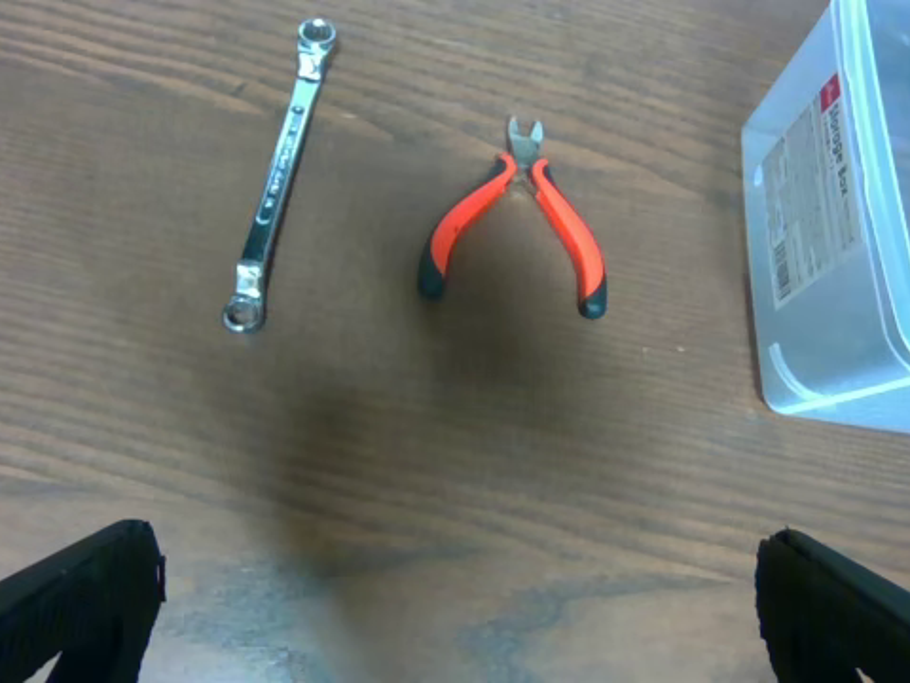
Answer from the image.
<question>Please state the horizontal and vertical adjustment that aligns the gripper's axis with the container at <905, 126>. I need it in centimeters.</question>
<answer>Right by 24.2 cm, then up by 3.2 cm</answer>
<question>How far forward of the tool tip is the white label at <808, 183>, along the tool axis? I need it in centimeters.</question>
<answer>16.3 cm</answer>
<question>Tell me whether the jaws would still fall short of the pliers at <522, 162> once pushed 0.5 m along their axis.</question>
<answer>No</answer>
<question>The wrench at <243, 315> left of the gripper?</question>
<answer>Yes</answer>
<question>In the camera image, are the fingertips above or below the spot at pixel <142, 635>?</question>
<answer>Above</answer>
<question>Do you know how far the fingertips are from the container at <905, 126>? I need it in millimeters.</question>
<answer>370 mm</answer>
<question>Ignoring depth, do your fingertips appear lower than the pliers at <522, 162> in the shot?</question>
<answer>Yes</answer>
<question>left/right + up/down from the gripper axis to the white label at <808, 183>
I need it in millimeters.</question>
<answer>Right by 132 mm, then up by 25 mm</answer>
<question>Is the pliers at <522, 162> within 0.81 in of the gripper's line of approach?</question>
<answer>No</answer>
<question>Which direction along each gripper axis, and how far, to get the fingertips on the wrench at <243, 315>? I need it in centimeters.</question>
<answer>Left by 9.0 cm, then down by 3.1 cm, then forward by 16.4 cm</answer>
